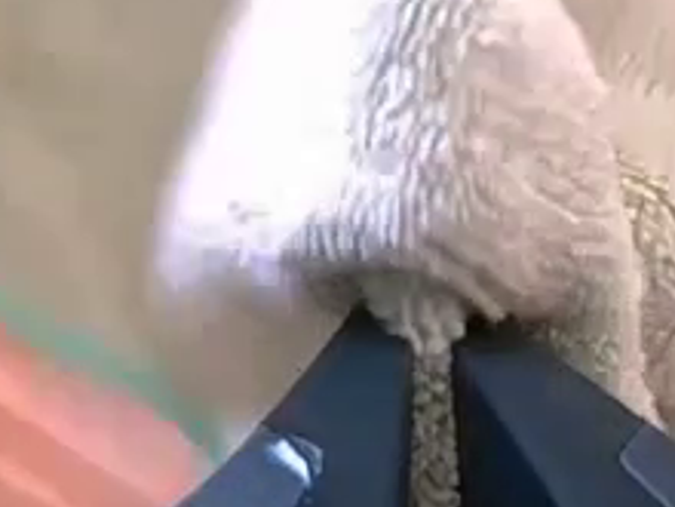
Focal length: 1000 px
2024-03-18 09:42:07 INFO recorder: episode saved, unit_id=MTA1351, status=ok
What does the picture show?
Dark gripper jaws are pinching a fluffy, pale cloth above a tan surface, with a blurry orange-red and green area at the lower left.
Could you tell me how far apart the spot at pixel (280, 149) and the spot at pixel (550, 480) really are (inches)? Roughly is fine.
2 in.
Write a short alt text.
A robot gripper holds a soft, whitish cloth.
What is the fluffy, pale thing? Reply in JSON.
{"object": "towel or cloth"}
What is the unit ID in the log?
MTA1351
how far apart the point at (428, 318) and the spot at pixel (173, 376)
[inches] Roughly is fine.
5 in.
